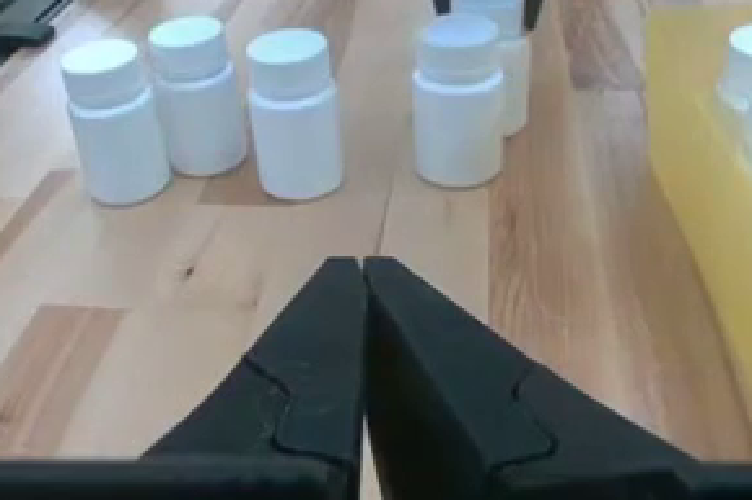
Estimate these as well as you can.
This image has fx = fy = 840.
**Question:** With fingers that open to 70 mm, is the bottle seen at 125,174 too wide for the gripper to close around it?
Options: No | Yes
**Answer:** No

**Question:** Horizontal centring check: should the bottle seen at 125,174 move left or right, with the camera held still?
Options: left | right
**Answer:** right

